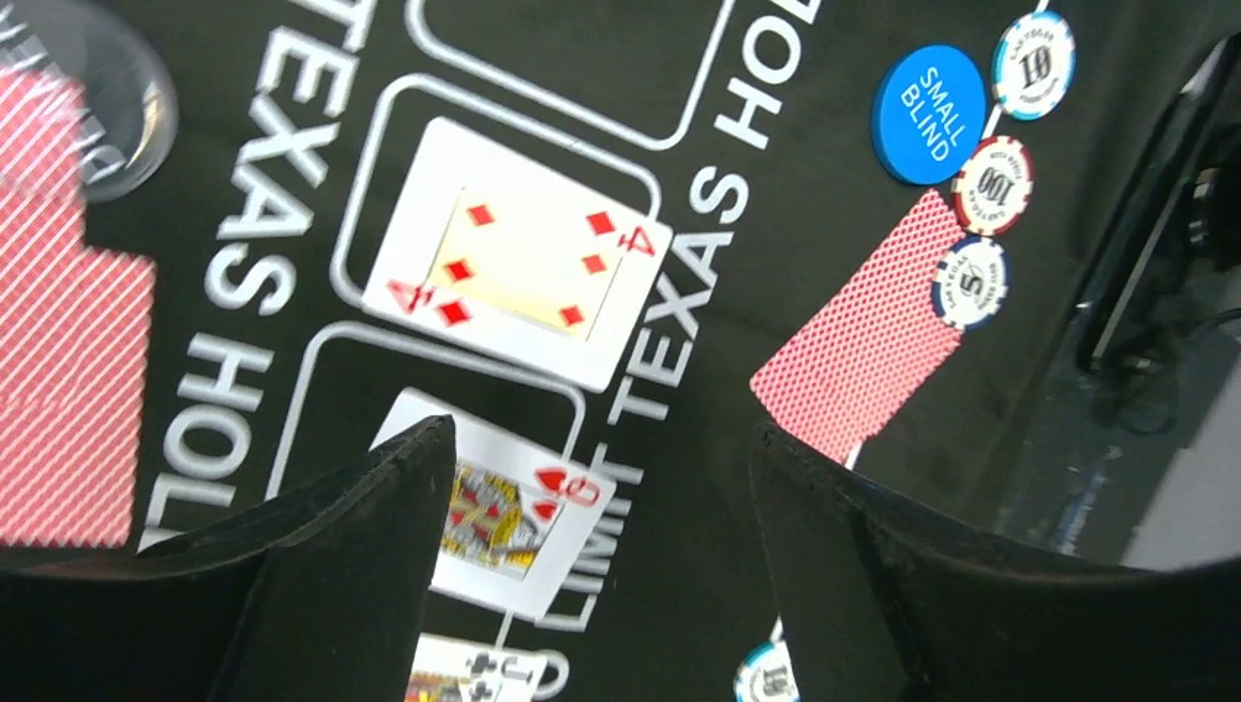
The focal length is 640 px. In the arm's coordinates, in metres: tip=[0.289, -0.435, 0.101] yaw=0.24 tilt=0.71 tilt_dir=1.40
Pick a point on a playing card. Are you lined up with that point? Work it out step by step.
Playing card: pixel (540, 306)
Where the gripper would land if it went straight down: (530, 360)
Offset right in the picture ≈ 0.005 m
Offset up in the picture ≈ 0.018 m
Picture right, in the arm's axes = (cos(yaw), sin(yaw)) = (cos(0.24), sin(0.24)) = (0.971, 0.238)
Picture up, in the arm's axes = (-sin(yaw), cos(yaw)) = (-0.238, 0.971)
Move = offset right × picture right + offset up × picture up = 0.005 × (0.971, 0.238) + 0.018 × (-0.238, 0.971) = (0.001, 0.019) m
Target = tip + move = (0.289, -0.435) + (0.001, 0.019) = (0.290, -0.416) m
Distance to move = √(0.001² + 0.019²) = 0.019 m
Lined up (within 0.02 m)? 0.019 < 0.02, so yes
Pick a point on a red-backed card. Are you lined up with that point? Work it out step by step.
Red-backed card: pixel (850, 366)
Where the gripper would land if it went straight down: (530, 360)
Offset right in the picture ≈ 0.135 m
Offset up in the picture ≈ -0.012 m
Picture right, in the arm's axes = (cos(yaw), sin(yaw)) = (cos(0.24), sin(0.24)) = (0.971, 0.238)
Picture up, in the arm's axes = (-sin(yaw), cos(yaw)) = (-0.238, 0.971)
Move = offset right × picture right + offset up × picture up = 0.135 × (0.971, 0.238) + (-0.012) × (-0.238, 0.971) = (0.134, 0.020) m
Target = tip + move = (0.289, -0.435) + (0.134, 0.020) = (0.423, -0.415) m
Distance to move = √(0.134² + 0.020²) = 0.135 m
Lined up (within 0.02 m)? 0.135 ≥ 0.02, so no
